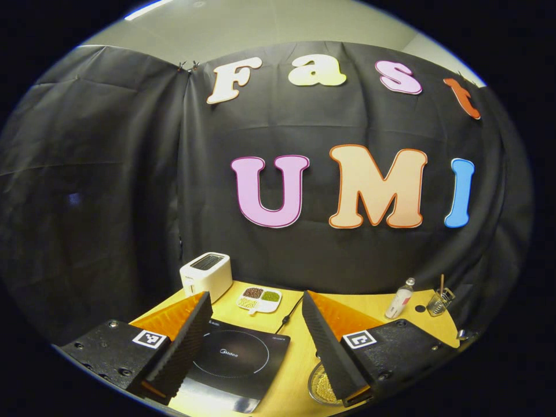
1. Which has the larger distance to the camera, point (207, 142) or point (387, 237)?
point (207, 142)
2. Tell me how far it is between point (387, 237) and point (187, 93).
126.1 cm
3. Report the depth value at point (321, 225).
67.6 cm
